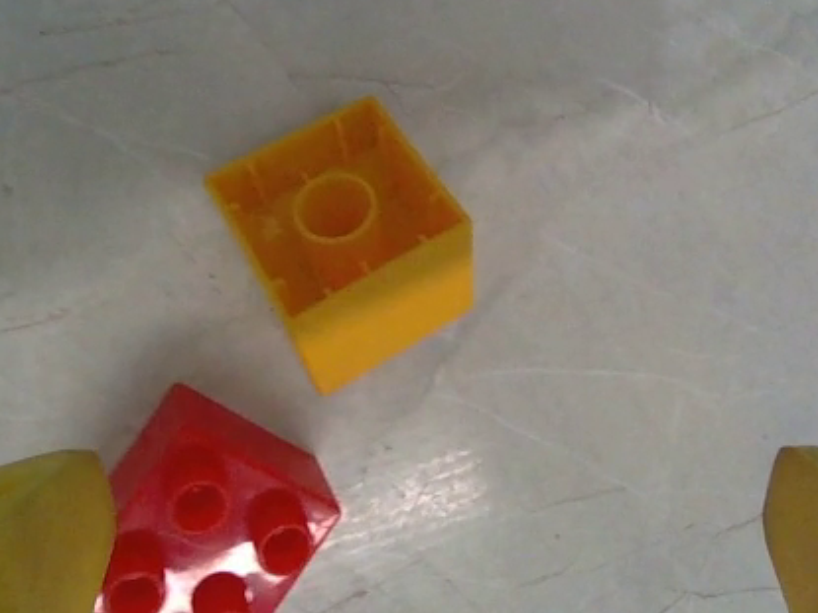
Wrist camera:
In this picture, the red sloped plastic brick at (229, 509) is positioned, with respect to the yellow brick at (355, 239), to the left.
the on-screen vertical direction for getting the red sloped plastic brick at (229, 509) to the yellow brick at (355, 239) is up
